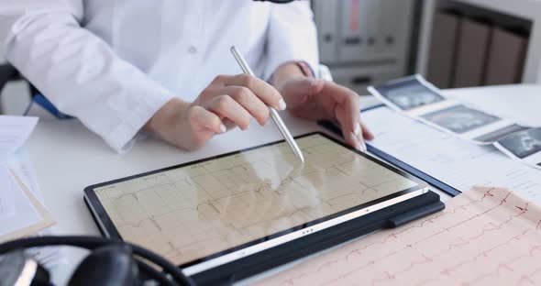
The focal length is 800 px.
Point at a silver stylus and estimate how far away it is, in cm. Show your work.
Pixel: (272, 110)
Opposite edges: (232, 47), (303, 162)
Span in the image = sqrt((303 - 232)^2 + (162 - 47)^2) = 135 px
Real span ≈ 13.7 cm
Distance from the camera = focal length * real span / span in the image = 800 * 13.7 / 135 = 81.2 cm
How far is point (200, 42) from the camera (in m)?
0.977
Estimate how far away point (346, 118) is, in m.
0.852
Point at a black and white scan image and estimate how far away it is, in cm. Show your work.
Pixel: (460, 118)
Opposite edges: (422, 116), (500, 119)
Span in the image = sqrt((500 - 422)^2 + (119 - 116)^2) = 78 px
Real span ≈ 9.0 cm
Distance from the camera = focal length * real span / span in the image = 800 * 9.0 / 78 = 92.3 cm
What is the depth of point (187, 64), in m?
0.986
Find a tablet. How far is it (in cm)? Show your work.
Pixel: (247, 199)
Opposite edges: (98, 221), (423, 182)
Span in the image = sqrt((423 - 98)^2 + (221 - 182)^2) = 327 px
Real span ≈ 28.8 cm
Distance from the camera = focal length * real span / span in the image = 800 * 28.8 / 327 = 70.5 cm
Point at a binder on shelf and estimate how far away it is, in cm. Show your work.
Pixel: (443, 49)
Opposite edges: (439, 87), (447, 12)
Span in the image = sqrt((447 - 439)^2 + (87 - 12)^2) = 75 px
Real span ≈ 16.6 cm
Distance from the camera = focal length * real span / span in the image = 800 * 16.6 / 75 = 177.1 cm
